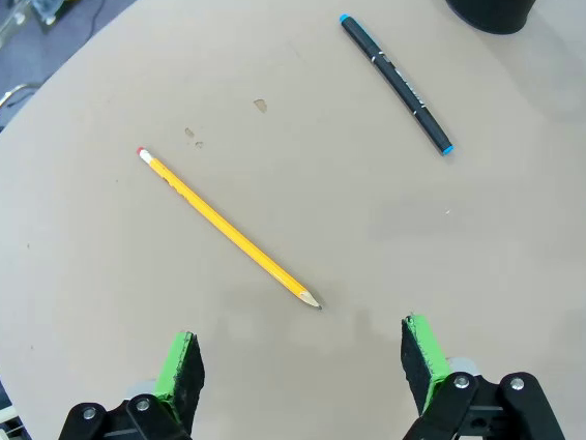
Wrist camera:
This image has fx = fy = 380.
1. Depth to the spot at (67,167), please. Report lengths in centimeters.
roughly 29.1 centimeters
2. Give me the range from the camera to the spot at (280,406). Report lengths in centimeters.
roughly 24.0 centimeters
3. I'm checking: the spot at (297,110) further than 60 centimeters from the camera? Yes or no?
no
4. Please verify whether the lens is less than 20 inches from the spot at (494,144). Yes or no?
yes
